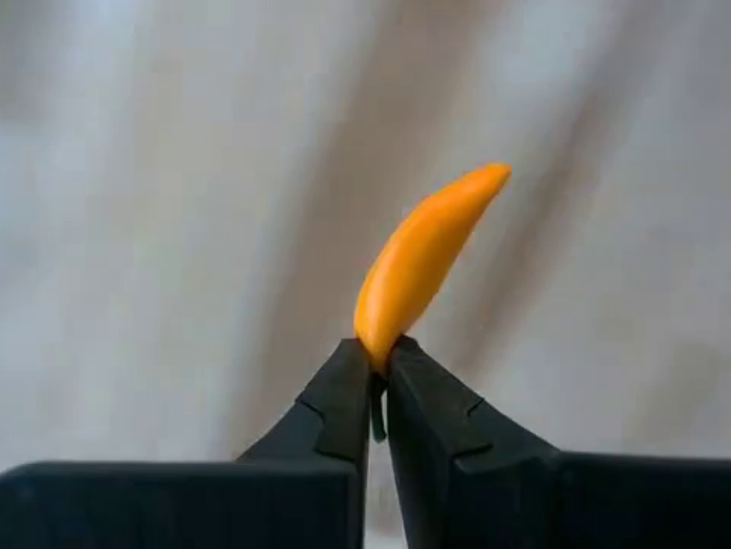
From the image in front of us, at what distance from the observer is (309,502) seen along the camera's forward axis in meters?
0.033

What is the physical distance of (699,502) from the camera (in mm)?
36

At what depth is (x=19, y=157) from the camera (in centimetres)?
19.0

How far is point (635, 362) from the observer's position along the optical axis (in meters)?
0.162

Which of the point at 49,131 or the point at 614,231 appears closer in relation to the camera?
the point at 614,231

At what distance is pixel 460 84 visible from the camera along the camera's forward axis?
0.529 feet

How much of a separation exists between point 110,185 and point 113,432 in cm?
10.1

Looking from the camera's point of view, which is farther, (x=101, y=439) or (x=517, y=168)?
(x=101, y=439)

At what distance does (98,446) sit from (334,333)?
115 mm

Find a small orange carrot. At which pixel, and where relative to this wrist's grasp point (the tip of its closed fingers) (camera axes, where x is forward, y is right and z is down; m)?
(428,252), offset (-0.007, 0.010, -0.024)

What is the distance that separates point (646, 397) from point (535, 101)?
10.0 cm

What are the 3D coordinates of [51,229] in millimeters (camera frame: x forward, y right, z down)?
(191, -128, -18)

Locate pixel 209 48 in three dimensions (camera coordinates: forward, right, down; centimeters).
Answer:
(17.3, -5.6, -8.1)

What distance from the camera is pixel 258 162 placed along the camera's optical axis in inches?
6.87

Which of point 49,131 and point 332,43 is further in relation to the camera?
point 49,131

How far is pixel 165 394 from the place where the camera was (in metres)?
0.191

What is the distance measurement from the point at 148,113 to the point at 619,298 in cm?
17.6

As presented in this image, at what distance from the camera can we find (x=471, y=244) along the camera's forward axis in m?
0.166
